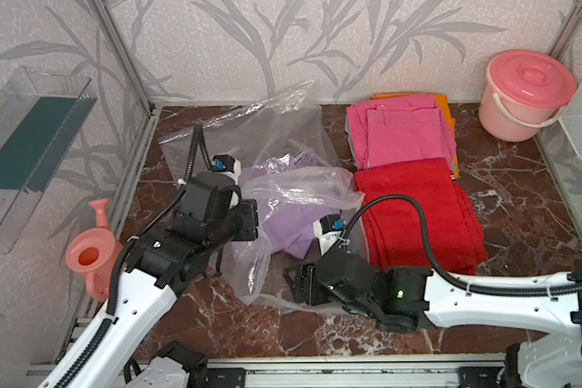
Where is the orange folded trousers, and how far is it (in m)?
(446, 112), 1.146 m
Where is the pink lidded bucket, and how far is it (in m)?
(513, 111), 1.026 m
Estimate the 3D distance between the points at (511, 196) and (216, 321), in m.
0.769
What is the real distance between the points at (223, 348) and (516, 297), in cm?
58.6
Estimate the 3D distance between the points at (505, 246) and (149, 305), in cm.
79.4
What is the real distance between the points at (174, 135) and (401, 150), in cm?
63.8
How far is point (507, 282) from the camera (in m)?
0.494
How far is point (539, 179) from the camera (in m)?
1.064
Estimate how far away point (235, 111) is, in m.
1.181
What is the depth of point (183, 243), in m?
0.526
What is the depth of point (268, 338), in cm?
81.3
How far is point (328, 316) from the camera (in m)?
0.837
